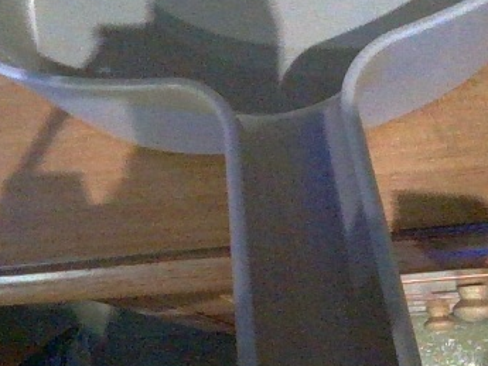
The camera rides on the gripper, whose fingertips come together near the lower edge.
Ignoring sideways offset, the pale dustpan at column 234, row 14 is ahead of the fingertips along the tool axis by 14.7 centimeters.
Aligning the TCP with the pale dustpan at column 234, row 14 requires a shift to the left.
